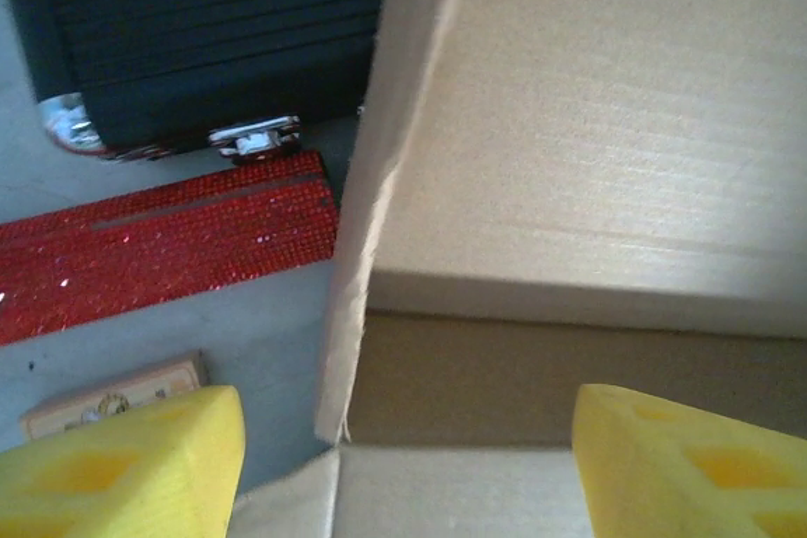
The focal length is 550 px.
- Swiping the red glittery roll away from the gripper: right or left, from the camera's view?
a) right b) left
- b) left
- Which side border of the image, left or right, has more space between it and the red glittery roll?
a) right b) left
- a) right
